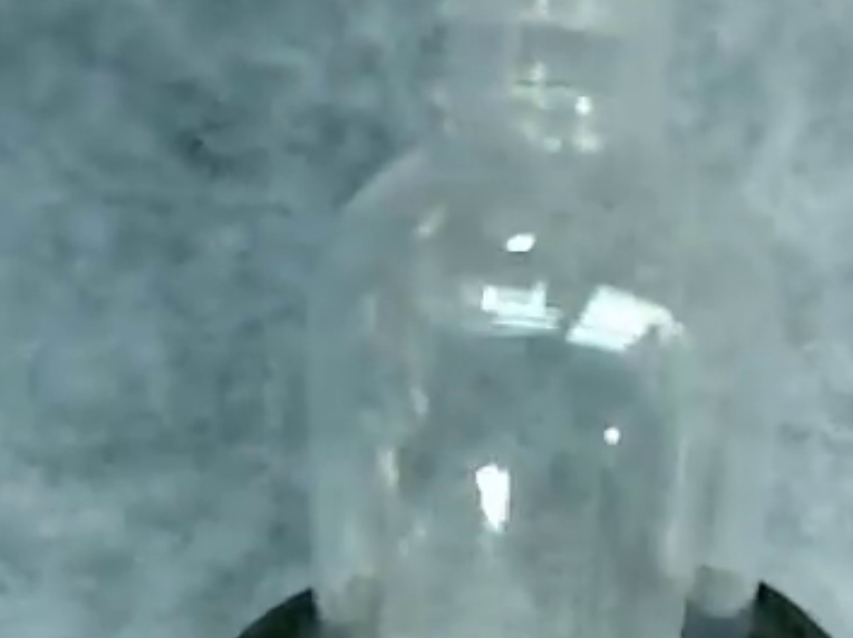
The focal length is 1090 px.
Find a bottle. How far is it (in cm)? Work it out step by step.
Position in the image: (532, 332)
Opposite edges: (312, 462), (743, 462)
Size in pixels = 743 − 312 = 431 px
True size ≈ 4.7 cm
Depth = focal length × true size / size in pixels = 1090 × 4.7 / 431 = 11.9 cm
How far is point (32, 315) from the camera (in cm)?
11.5
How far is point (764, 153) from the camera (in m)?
0.110
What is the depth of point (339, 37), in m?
0.105
